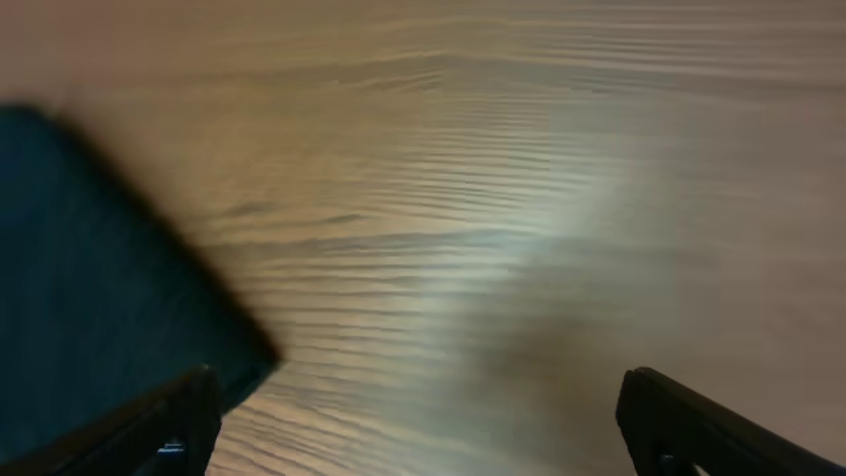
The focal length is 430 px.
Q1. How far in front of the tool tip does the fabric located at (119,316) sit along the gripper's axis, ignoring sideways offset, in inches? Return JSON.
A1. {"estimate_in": 6.2}

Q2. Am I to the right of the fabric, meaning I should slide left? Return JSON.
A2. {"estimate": true}

